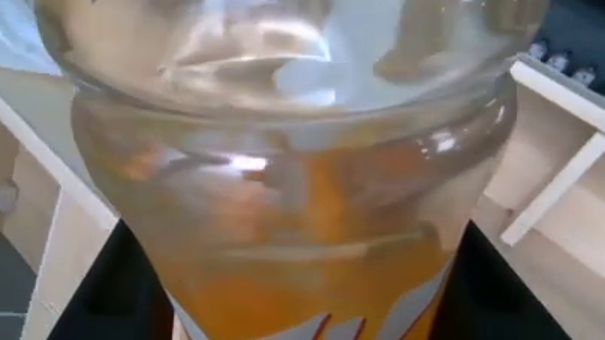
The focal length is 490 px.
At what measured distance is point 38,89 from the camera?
416mm

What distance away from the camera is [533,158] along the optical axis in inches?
26.00

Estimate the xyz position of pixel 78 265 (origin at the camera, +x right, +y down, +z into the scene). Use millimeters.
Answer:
(-178, 76, 367)

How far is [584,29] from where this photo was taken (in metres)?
1.853

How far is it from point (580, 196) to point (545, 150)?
0.070 m

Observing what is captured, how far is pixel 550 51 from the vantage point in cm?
189.4

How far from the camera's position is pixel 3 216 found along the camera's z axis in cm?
132.8

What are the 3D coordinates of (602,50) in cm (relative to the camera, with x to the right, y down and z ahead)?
(104.4, -41.9, 183.9)

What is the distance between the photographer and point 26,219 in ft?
4.520

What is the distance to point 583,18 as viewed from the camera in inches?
72.80

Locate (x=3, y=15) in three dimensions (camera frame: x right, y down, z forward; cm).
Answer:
(-29.0, -15.0, 44.7)

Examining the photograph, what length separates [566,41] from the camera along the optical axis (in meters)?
1.890

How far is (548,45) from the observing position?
1.882 meters
